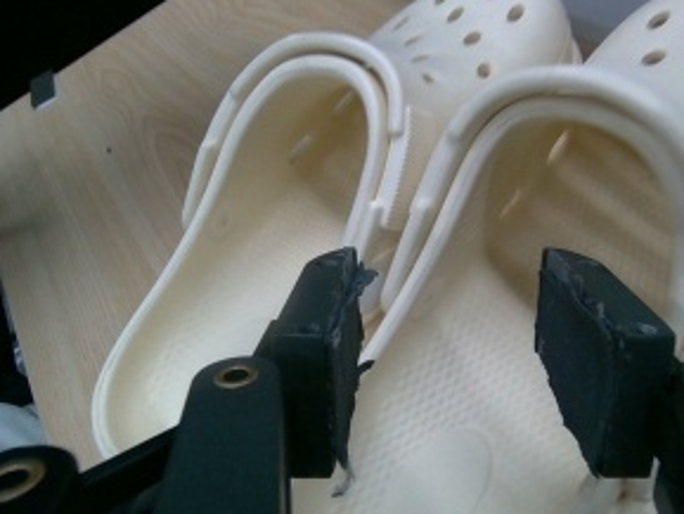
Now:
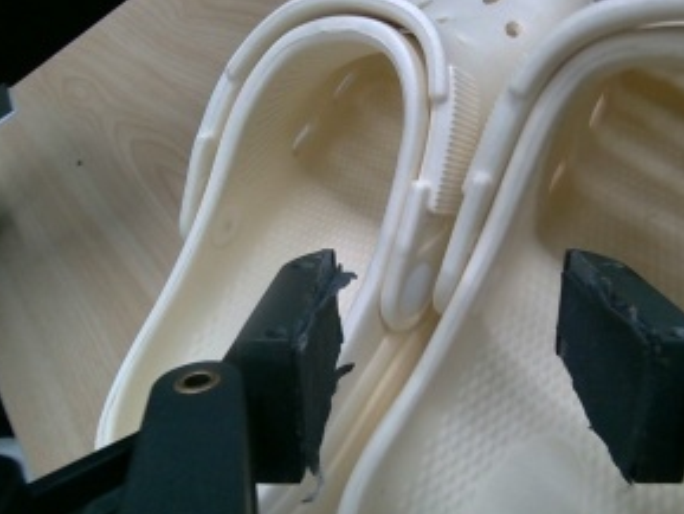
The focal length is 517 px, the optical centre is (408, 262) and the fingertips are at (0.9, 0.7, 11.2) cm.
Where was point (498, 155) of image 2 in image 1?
[438, 186]
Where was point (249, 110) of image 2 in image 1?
[247, 125]
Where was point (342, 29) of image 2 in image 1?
[324, 67]
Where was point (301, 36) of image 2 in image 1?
[291, 69]
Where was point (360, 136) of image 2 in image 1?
[353, 150]
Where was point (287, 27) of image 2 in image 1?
[281, 59]
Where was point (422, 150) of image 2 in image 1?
[380, 175]
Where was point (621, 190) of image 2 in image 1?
[569, 220]
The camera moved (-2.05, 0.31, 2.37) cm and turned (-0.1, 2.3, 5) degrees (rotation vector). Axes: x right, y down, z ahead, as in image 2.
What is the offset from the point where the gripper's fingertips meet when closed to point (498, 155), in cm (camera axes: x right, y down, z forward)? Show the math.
Same point in image 1: (438, 186)
Lens distortion: small
With the camera's turn undone = (438, 186) rotated by (0.1, -2.3, -5) degrees = (410, 184)
Shift in x = 410 - 498 = -88 px
Pixels from centre = 410 - 408 = 2 px
Depth = (focal length * move right - pixels from centre * move ahead) / shift = (517 * (-2.05) - 2 * 2.37) / (-88) = (-1059.85 - 4.74) / (-88) = -1064.59 / (-88) = 12.1 cm
Right of the camera = (x - centre x) * depth / focal length = (498 - 408) * 12.1 / 517 = 2.1 cm
Down from the camera = (y - centre y) * depth / focal length = (155 - 262) * 12.1 / 517 = -2.5 cm
Offset = (right, down, depth) - fingertips = (2.1, -2.5, 12.1) - (0.9, 0.7, 11.2) = (1.2, -3.2, 0.9) cm
Between the fingers? no
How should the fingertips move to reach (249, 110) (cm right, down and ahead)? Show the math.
Same point in image 1: (247, 125)
Lens distortion: small
With the camera's turn undone = (247, 125) rotated by (0.1, -2.3, -5) degrees = (212, 138)
Shift in x = 212 - 249 = -37 px
Pixels from centre = 212 - 408 = -196 px
Depth = (focal length * move right - pixels from centre * move ahead) / shift = (517 * (-2.05) - (-196) * 2.37) / (-37) = (-1059.85 - (-464.52)) / (-37) = -595.33 / (-37) = 16.1 cm
Right of the camera = (x - centre x) * depth / focal length = (249 - 408) * 16.1 / 517 = -5.0 cm
Down from the camera = (y - centre y) * depth / focal length = (110 - 262) * 16.1 / 517 = -4.7 cm
Offset = (right, down, depth) - fingertips = (-5.0, -4.7, 16.1) - (0.9, 0.7, 11.2) = (-5.9, -5.4, 4.9) cm
Between the fingers? no
